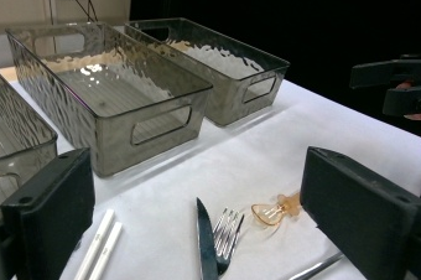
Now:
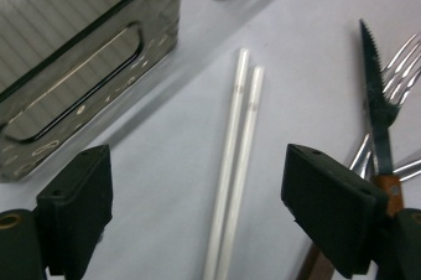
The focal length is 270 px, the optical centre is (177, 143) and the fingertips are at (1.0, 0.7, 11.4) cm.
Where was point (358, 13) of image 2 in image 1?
[198, 194]
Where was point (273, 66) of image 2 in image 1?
[131, 224]
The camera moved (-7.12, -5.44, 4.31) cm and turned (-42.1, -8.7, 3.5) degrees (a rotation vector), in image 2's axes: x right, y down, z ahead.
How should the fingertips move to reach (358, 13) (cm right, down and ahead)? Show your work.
In image 1: (198, 194)
Lens distortion: small
Without the rotation = (198, 194) rotated by (42.1, 8.7, -3.5) degrees = (245, -27)
Parallax in x = 245 − 358 = -113 px
Pixels from centre = 245 − 177 = 68 px
Depth = (focal length × move right − pixels from centre × move ahead) ÷ parallax = (270 × (-7.12) − 68 × 4.31) ÷ (-113) = (-1922.4 − 293.08) ÷ (-113) = -2215.48 ÷ (-113) = 19.6 cm
Right of the camera ≈ 13.3 cm
Down from the camera ≈ -9.6 cm
From the fingertips = (right, down, depth) − fingertips = (13.3, -9.6, 19.6) − (1.0, 0.7, 11.4) = (12.3, -10.3, 8.2) cm
Between the fingers? no
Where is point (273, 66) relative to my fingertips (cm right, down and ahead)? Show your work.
In image 1: (131, 224)
Lens distortion: small
Without the rotation = (131, 224) rotated by (42.1, 8.7, -3.5) degrees = (172, 16)
Parallax in x = 172 − 273 = -101 px
Pixels from centre = 172 − 177 = -5 px
Depth = (focal length × move right − pixels from centre × move ahead) ÷ parallax = (270 × (-7.12) − (-5) × 4.31) ÷ (-101) = (-1922.4 − (-21.55)) ÷ (-101) = -1900.85 ÷ (-101) = 18.8 cm
Right of the camera = (x − centre x) × depth ÷ focal length = (273 − 177) × 18.8 ÷ 270 = 6.7 cm
Down from the camera = (y − centre y) × depth ÷ focal length = (66 − 143) × 18.8 ÷ 270 = -5.4 cm
From the fingertips = (right, down, depth) − fingertips = (6.7, -5.4, 18.8) − (1.0, 0.7, 11.4) = (5.7, -6.1, 7.4) cm
Between the fingers? no
